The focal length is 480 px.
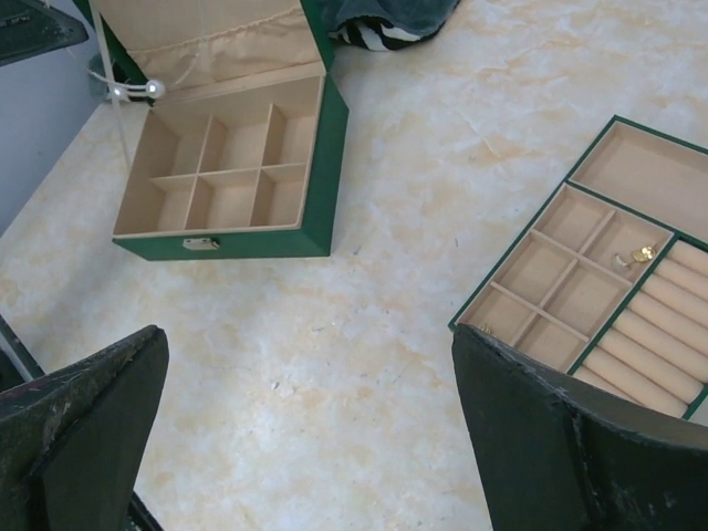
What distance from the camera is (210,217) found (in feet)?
1.717

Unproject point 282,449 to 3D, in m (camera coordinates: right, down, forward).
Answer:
(-0.062, 0.159, 0.409)

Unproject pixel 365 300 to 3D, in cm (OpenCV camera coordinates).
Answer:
(0.9, 3.1, 43.2)

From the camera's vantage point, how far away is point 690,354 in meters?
0.321

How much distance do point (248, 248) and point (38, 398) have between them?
0.389 meters

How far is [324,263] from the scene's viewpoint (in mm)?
460

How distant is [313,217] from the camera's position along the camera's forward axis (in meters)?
0.428

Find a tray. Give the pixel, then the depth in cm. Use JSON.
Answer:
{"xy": [694, 183], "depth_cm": 37.7}

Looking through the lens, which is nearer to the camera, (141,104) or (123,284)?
(123,284)

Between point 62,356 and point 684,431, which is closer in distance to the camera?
point 684,431

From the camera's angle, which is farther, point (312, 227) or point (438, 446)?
point (312, 227)

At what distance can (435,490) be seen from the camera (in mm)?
359

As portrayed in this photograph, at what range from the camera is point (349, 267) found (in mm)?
450

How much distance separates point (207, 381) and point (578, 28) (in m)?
0.485

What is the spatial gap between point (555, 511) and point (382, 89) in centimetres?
48.3

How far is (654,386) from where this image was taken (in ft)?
1.056

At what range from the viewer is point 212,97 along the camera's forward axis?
509 mm

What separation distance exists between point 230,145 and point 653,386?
466 millimetres
